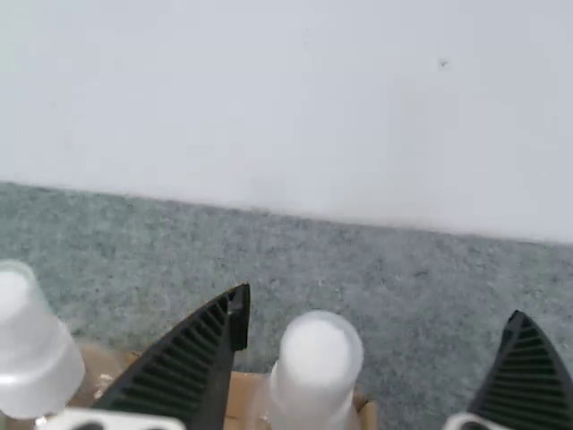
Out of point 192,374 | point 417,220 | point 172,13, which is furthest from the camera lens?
point 417,220

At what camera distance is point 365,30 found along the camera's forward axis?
213 millimetres

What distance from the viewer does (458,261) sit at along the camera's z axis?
1.004 ft

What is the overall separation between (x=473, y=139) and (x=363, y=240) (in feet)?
0.350

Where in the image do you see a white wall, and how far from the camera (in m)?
(286, 99), 0.241 m

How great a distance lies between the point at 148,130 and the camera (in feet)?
0.870

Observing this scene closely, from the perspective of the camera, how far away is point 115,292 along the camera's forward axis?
10.81 inches

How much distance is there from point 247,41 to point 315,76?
4.2cm

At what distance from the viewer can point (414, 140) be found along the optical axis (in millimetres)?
257

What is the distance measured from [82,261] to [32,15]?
0.521 ft

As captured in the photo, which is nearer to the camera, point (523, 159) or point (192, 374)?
point (192, 374)

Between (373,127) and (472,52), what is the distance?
66 mm

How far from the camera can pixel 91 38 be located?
0.221 m

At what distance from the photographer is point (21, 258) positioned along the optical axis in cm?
29.2

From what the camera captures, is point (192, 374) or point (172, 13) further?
point (172, 13)

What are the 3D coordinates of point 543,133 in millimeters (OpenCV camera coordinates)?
(153, -51, 249)

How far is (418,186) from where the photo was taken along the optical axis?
283 millimetres

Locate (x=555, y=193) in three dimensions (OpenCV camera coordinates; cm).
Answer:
(18.2, -1.6, 28.3)
